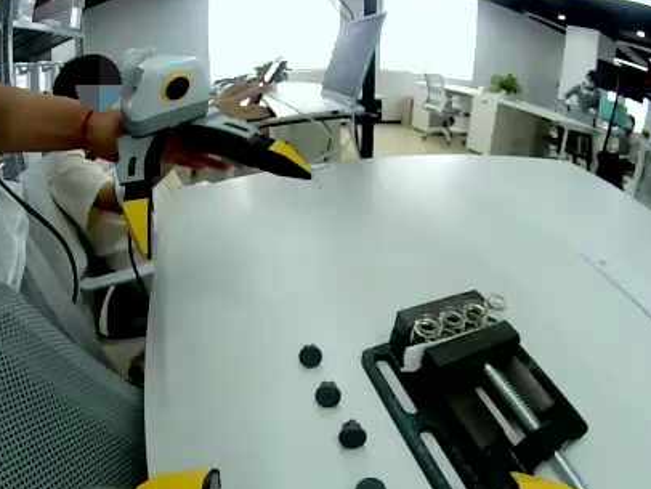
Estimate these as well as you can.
Query: checking depth order, point (555, 85) or point (367, 172) nearer the camera? Format: JSON
Result: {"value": "point (367, 172)"}
Query: Which one's further back, point (517, 408) or point (228, 74)? Format: JSON
Result: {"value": "point (228, 74)"}
Query: In terms of depth, which comes first from the camera: point (584, 254) or point (239, 377)? Format: JSON
Result: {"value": "point (239, 377)"}
Query: What's the depth to point (598, 173)? Report lengths in centimeters. Format: JSON
Result: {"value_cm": 301.5}
Query: Roughly how far is point (598, 173) from point (517, 408) in the actual scene? Report lengths in centimeters. Format: JSON
Result: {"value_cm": 428.2}
